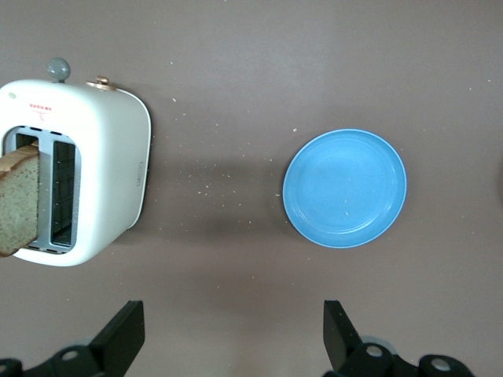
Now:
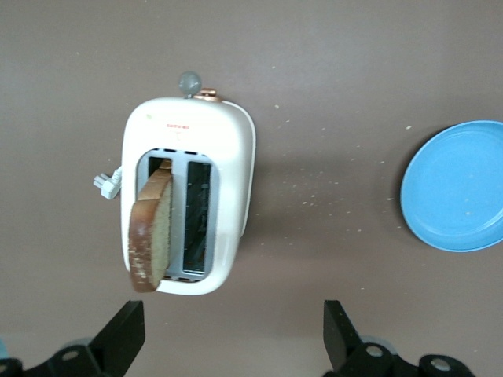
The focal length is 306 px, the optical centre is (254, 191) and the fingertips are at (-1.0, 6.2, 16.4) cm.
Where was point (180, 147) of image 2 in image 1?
[45, 126]
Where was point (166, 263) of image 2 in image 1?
[32, 234]
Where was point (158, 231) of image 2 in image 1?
[11, 201]
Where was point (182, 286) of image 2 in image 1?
[48, 257]
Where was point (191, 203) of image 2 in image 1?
[66, 181]
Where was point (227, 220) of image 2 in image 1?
[92, 199]
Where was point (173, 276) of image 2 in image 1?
[41, 247]
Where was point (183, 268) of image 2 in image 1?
[51, 240]
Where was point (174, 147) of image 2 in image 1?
[39, 126]
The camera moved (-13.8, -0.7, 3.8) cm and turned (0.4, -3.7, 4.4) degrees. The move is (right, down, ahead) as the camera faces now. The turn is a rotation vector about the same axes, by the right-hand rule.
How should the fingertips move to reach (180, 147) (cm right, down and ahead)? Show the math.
Match in image 1: (45, 126)
Lens distortion: small
With the camera's turn undone = (45, 126) rotated by (-0.4, 3.7, -4.4) degrees = (69, 146)
Shift in x = 69 - 180 = -111 px
Pixels from centre = 69 - 254 = -185 px
Depth = (focal length · move right - pixels from centre · move ahead) / shift = (306 · (-13.8) - (-185) · 3.8) / (-111) = (-4222.8 - (-703)) / (-111) = -3519.8 / (-111) = 31.7 cm
Right of the camera = (x - centre x) · depth / focal length = (180 - 254) · 31.7 / 306 = -7.7 cm
Down from the camera = (y - centre y) · depth / focal length = (147 - 191) · 31.7 / 306 = -4.6 cm
Offset = (right, down, depth) - fingertips = (-7.7, -4.6, 31.7) - (-1.0, 6.2, 16.4) = (-6.7, -10.8, 15.3) cm
Would closing now pinch that exact spot? no
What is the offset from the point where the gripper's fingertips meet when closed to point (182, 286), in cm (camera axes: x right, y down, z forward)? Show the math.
Match in image 1: (48, 257)
Lens distortion: small
With the camera's turn undone = (48, 257) rotated by (-0.4, 3.7, -4.4) degrees = (81, 271)
Shift in x = 81 - 182 = -101 px
Pixels from centre = 81 - 254 = -173 px
Depth = (focal length · move right - pixels from centre · move ahead) / shift = (306 · (-13.8) - (-173) · 3.8) / (-101) = (-4222.8 - (-657.4)) / (-101) = -3565.4 / (-101) = 35.3 cm
Right of the camera = (x - centre x) · depth / focal length = (182 - 254) · 35.3 / 306 = -8.3 cm
Down from the camera = (y - centre y) · depth / focal length = (286 - 191) · 35.3 / 306 = 11.0 cm
Offset = (right, down, depth) - fingertips = (-8.3, 11.0, 35.3) - (-1.0, 6.2, 16.4) = (-7.3, 4.8, 18.9) cm
Would closing now pinch that exact spot? no
